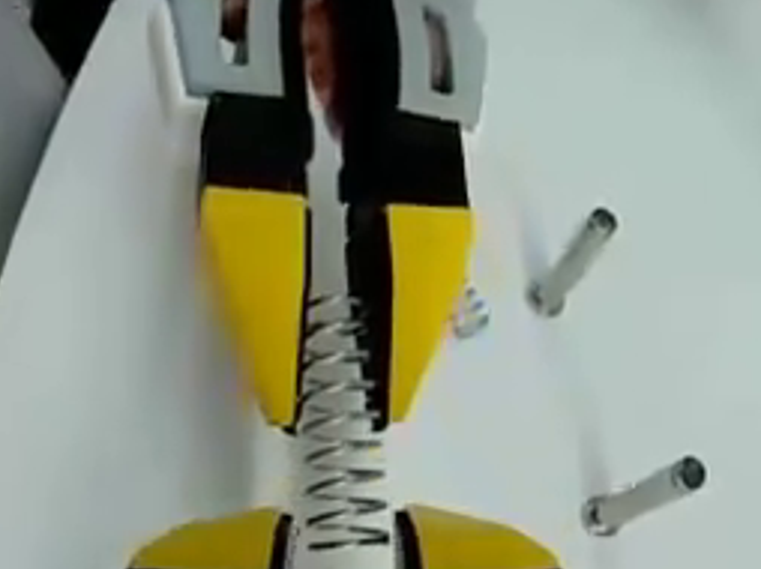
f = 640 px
If I want a cropped picture showing the metal pin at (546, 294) without the spring, should I cut from the right or left side?
Answer: left
In 'from the camera, the spring is on the ___ of the metal pin', which option is correct, left or right?
Answer: left
If a radar at the camera scanned the scene, which of the metal pin or the spring would give the longer echo delay?
Answer: the metal pin
Is `depth(the spring) - depth(the metal pin)` negative or positive?
Answer: negative
